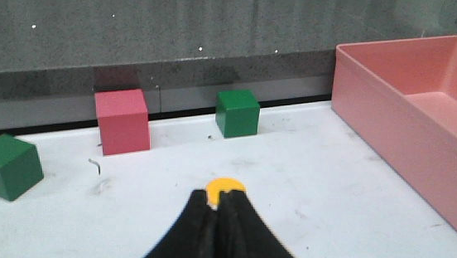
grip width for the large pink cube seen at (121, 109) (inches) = 2
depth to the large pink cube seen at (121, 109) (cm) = 49
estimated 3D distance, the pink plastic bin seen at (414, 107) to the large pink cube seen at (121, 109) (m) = 0.34
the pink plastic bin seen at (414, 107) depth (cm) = 46
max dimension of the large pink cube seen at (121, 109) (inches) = 3
